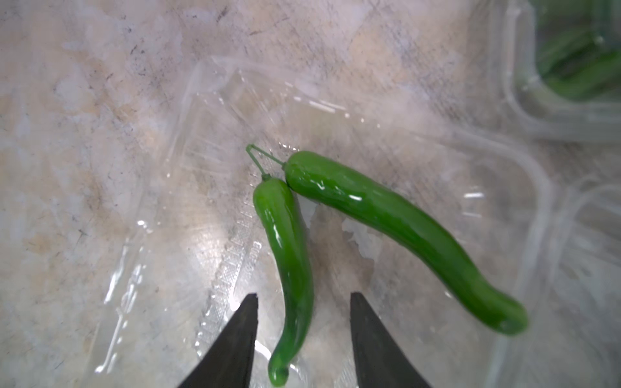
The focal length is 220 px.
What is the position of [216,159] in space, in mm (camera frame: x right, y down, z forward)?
(-54, -16, 137)

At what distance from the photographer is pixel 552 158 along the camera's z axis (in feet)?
0.384

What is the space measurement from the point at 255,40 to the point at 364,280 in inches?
6.01

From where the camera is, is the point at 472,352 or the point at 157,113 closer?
the point at 472,352

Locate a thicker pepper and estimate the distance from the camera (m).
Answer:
(397, 214), 0.086 m

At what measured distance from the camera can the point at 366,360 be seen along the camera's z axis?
0.076 meters

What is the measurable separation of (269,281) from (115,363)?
111 mm

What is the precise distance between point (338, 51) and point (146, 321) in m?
0.197

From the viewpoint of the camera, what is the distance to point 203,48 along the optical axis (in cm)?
14.2

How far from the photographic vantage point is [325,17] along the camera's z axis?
13.5 centimetres

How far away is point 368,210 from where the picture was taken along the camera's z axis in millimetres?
87

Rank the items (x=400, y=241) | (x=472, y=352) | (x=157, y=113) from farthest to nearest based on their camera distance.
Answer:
(x=157, y=113), (x=472, y=352), (x=400, y=241)

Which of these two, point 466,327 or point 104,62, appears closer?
point 466,327

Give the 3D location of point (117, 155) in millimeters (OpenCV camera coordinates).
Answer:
(-123, -19, 144)

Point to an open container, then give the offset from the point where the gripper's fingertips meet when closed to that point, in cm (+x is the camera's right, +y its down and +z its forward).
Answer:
[215, 111], offset (-5.6, -9.5, 4.3)

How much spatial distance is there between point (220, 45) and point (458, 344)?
216mm

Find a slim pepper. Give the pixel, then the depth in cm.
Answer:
(289, 242), 9.4 cm

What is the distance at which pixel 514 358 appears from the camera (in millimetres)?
114

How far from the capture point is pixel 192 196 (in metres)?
0.137

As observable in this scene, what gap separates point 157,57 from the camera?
14.5 centimetres
